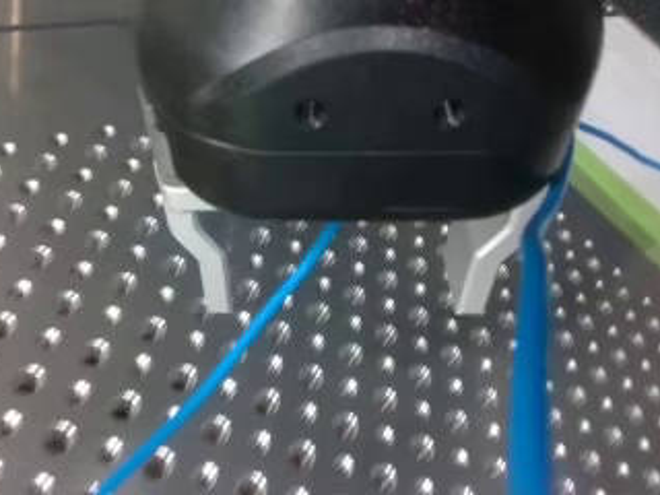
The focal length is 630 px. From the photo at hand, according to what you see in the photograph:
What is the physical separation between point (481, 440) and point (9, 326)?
0.535ft

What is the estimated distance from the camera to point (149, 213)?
234 mm

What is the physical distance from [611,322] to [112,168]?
0.23 meters

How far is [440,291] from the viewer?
0.27 m

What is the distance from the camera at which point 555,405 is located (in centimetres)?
25.4

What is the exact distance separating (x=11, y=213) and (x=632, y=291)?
286 mm

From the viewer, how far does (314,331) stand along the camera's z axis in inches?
9.03

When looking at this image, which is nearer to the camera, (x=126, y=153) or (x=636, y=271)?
(x=126, y=153)

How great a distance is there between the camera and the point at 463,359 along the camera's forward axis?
249mm

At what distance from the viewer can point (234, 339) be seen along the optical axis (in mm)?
213

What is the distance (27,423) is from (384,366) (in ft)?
0.40

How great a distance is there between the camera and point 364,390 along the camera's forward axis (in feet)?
0.72

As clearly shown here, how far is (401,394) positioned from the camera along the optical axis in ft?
0.74

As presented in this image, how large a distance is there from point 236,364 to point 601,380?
6.40 inches

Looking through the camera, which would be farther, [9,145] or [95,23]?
[95,23]

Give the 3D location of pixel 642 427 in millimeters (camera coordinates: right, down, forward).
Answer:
(129, 75, 264)

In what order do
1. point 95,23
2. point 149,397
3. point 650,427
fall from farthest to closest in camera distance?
point 95,23, point 650,427, point 149,397

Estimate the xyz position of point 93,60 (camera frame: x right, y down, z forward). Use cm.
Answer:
(-10.5, -8.3, 27.8)

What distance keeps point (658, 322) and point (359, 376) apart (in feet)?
0.58

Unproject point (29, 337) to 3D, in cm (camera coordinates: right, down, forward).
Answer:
(-9.1, 2.7, 18.5)

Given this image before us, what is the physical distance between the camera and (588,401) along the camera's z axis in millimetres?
262

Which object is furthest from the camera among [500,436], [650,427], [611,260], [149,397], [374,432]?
[611,260]

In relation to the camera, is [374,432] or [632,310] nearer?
[374,432]
